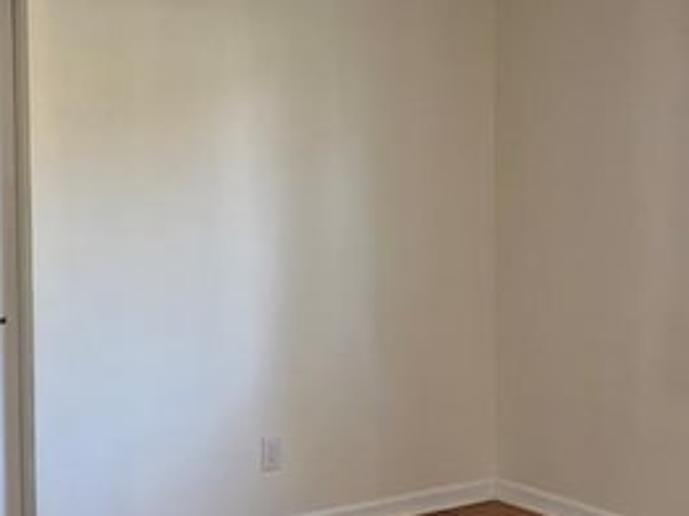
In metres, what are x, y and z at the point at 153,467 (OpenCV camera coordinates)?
(-0.67, 0.73, 4.11)

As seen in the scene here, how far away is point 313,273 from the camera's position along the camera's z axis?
14.7 feet

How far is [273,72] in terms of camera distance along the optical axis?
14.1 feet

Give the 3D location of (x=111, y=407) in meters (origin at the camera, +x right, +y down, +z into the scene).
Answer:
(-0.80, 0.51, 4.01)

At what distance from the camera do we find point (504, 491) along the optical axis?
4.96m

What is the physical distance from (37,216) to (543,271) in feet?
6.63

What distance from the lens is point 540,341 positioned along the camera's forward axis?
4.77m

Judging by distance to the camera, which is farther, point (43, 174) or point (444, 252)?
point (444, 252)

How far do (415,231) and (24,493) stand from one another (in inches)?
71.5

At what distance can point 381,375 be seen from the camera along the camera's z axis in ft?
15.3

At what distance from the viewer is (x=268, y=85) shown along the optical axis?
429 cm

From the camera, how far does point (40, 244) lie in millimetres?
3812

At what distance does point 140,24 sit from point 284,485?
69.5 inches

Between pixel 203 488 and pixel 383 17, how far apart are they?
6.27ft

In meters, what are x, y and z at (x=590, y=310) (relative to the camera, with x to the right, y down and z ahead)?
(0.93, 0.20, 4.55)

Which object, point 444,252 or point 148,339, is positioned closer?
point 148,339

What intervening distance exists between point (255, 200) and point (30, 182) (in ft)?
2.83

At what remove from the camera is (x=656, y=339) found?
4.31m

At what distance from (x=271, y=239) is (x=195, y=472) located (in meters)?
0.88

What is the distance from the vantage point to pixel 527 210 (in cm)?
479
